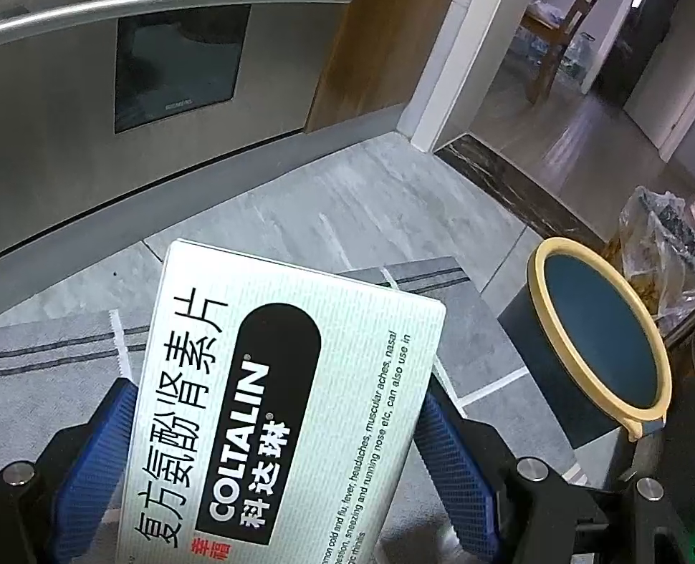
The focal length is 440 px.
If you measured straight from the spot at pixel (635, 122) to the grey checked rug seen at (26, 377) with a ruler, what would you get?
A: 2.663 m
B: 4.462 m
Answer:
B: 4.462 m
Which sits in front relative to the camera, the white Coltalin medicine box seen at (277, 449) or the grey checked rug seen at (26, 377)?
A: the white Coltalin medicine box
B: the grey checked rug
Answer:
A: the white Coltalin medicine box
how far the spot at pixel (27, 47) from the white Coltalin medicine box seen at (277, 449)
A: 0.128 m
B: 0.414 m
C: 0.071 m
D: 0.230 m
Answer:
B: 0.414 m
